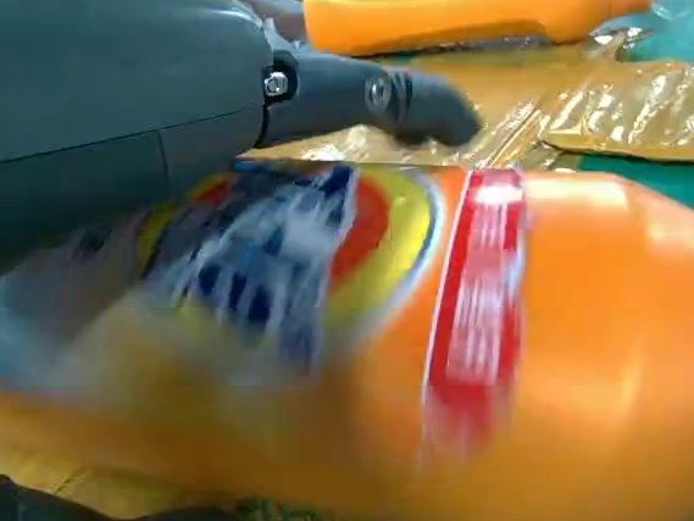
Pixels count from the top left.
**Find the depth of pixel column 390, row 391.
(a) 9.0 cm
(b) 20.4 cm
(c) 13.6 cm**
(a) 9.0 cm

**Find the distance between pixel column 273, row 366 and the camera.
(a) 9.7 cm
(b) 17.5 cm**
(a) 9.7 cm

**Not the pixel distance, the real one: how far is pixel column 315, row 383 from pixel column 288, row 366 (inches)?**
0.2 in

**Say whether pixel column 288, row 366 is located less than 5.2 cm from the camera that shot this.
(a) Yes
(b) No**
(b) No

